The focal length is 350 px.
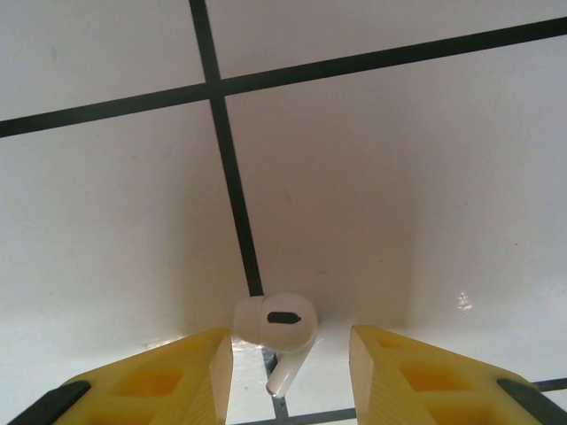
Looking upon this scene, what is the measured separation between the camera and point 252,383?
10.5 centimetres

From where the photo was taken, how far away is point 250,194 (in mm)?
92

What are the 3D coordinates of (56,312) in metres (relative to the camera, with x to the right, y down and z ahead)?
(-0.066, 0.028, 0.100)

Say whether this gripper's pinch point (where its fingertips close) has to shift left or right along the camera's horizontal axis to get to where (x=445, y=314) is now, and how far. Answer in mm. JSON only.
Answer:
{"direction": "right", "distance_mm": 44}

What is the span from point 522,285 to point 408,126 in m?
0.056

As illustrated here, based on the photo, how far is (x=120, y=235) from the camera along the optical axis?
0.312 feet

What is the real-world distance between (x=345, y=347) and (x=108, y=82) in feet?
0.314

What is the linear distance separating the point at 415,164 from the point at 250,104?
0.045 metres

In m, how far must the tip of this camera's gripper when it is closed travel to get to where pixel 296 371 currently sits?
0.017

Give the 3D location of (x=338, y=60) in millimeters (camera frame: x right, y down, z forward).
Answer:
(14, -38, 85)

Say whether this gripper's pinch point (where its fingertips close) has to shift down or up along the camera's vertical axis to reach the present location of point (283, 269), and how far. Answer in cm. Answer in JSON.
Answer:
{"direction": "up", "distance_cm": 2.0}

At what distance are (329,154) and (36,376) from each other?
0.358ft

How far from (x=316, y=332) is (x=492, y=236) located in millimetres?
55

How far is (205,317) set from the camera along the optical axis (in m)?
0.100

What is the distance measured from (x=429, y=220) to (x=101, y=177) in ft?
0.288

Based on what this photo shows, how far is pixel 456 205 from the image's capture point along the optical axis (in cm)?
9.3

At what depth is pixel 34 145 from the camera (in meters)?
0.090

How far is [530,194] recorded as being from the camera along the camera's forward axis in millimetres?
92

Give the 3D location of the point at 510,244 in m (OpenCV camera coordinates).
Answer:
(0.062, 0.008, 0.095)

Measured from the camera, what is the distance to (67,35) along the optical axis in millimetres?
84

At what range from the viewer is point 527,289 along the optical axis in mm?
98

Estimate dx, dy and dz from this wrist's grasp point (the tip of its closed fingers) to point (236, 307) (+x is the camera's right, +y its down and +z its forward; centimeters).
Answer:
(-1.6, -0.8, 0.7)
